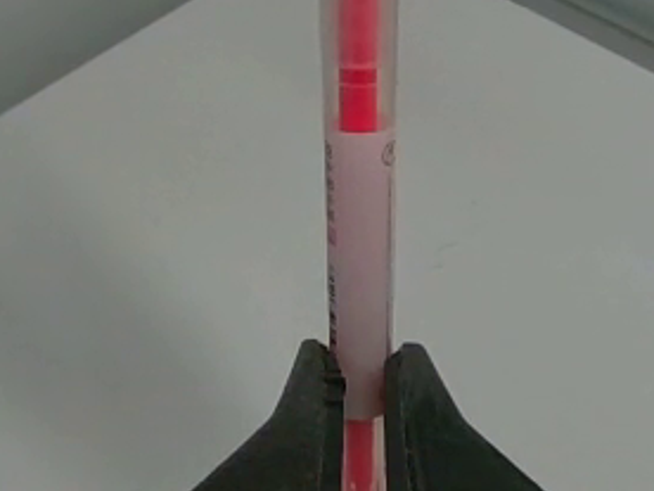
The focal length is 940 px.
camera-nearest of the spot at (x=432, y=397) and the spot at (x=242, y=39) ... The spot at (x=432, y=397)
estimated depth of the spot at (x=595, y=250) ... 22 inches
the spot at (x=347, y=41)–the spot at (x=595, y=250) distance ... 19 inches
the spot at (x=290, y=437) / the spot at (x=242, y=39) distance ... 26 inches
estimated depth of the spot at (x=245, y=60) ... 29 inches
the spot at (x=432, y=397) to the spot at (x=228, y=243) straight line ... 20 inches
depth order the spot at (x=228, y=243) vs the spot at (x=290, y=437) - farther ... The spot at (x=228, y=243)
